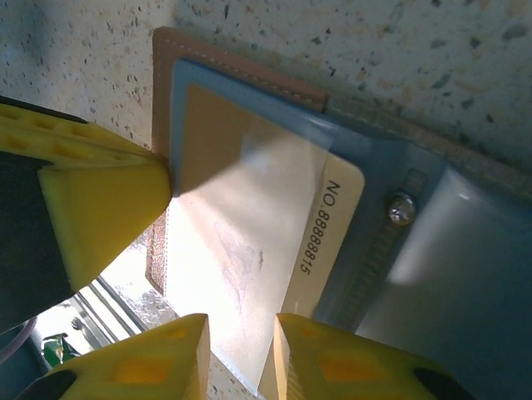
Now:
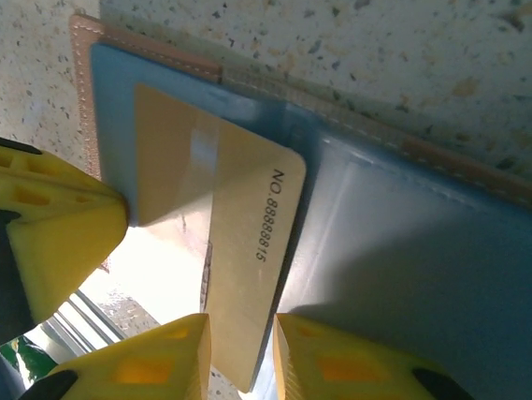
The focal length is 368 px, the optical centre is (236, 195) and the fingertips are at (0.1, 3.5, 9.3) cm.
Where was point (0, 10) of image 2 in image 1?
[70, 29]
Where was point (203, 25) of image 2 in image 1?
[298, 51]
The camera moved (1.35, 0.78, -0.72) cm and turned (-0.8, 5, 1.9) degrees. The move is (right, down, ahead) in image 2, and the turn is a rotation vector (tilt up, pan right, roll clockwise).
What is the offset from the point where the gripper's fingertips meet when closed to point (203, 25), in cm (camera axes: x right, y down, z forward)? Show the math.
Same point in image 1: (298, 51)
Lens distortion: small
Corrected for the turn = (298, 51) rotated by (0.8, -5, -1.9) degrees = (261, 45)
Parallax in x = 261 - 203 = 58 px
Pixels from centre = 261 - 236 = 25 px
Depth = (focal length · move right - pixels from centre · move ahead) / parallax = (368 · 1.35 - 25 · (-0.72)) / 58 = (496.8 - (-18)) / 58 = 514.8 / 58 = 8.9 cm
Right of the camera = (x - centre x) · depth / focal length = (203 - 236) · 8.9 / 368 = -0.8 cm
Down from the camera = (y - centre y) · depth / focal length = (25 - 195) · 8.9 / 368 = -4.1 cm
From the fingertips = (right, down, depth) - fingertips = (-0.8, -4.1, 8.9) - (0.1, 3.5, 9.3) = (-0.9, -7.6, -0.4) cm
Between the fingers? no
